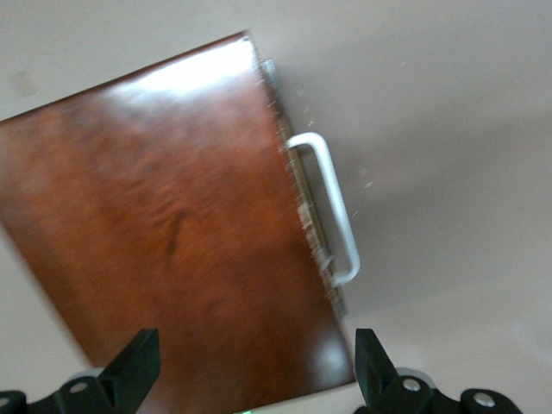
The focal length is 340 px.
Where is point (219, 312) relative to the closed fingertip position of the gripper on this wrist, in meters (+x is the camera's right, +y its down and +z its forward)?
(-0.045, 0.034, 0.150)

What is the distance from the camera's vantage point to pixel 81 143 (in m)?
0.266

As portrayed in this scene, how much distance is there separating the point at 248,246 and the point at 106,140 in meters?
0.144

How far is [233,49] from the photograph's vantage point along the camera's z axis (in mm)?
246

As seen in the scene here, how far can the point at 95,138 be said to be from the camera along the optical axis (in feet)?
0.868

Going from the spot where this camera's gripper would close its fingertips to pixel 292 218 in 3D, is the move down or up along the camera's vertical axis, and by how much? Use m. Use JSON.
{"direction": "up", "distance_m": 0.056}

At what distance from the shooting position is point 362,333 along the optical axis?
5.55 inches

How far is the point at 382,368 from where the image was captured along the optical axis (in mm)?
115

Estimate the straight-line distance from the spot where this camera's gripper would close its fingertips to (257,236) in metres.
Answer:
0.133

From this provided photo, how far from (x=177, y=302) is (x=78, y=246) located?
10.0cm

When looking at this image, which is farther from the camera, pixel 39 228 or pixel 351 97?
pixel 351 97

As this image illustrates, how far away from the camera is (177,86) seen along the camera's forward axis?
9.97 inches

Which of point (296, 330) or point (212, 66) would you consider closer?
point (212, 66)

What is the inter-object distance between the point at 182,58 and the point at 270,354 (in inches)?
10.89

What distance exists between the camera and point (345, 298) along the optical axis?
21.53 inches

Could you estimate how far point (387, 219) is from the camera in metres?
0.505

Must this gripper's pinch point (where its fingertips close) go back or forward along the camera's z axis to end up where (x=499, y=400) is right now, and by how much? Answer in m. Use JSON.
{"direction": "back", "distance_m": 0.072}

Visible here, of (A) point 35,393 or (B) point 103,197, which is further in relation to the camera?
(A) point 35,393

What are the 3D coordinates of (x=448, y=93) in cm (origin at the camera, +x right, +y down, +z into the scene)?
(23.0, -15.8, 44.9)

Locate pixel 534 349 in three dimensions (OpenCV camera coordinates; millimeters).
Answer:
(443, 241, 575)

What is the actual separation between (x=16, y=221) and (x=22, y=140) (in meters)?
0.072

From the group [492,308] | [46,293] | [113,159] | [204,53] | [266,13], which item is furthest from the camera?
[492,308]

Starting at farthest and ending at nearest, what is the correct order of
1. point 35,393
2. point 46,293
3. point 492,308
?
1. point 35,393
2. point 492,308
3. point 46,293

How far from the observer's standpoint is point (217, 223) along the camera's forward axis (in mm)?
287

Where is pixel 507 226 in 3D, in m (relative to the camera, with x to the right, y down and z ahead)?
(0.350, 0.024, 0.507)

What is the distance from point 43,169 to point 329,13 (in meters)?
0.367

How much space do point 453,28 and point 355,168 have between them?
0.214m
